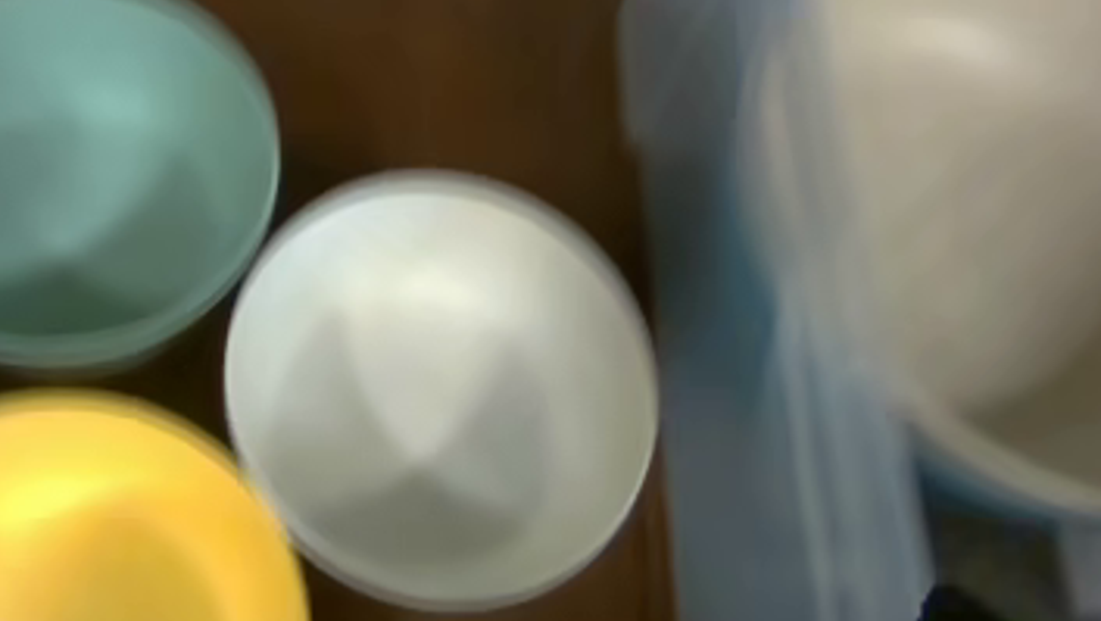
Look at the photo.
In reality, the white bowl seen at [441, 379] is 121 millimetres wide.
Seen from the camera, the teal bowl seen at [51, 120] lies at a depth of 333 millimetres.
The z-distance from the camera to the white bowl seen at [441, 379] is 324 millimetres.
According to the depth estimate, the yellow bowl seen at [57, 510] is 277 millimetres from the camera.
